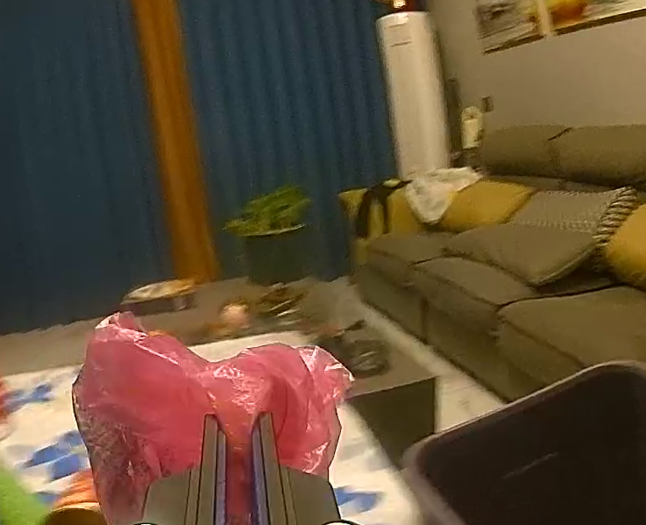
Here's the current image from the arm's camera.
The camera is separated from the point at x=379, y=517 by 1.2 feet.
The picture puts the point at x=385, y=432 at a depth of 3.7 feet.
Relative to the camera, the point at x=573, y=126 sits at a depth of 8.0 feet.
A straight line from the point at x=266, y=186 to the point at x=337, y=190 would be 1.6 feet long.
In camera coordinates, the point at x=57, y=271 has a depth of 10.4 feet.
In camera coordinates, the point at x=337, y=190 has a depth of 11.8 feet.
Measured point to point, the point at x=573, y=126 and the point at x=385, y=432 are 6.6 feet apart.
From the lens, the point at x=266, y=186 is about 11.4 feet away.
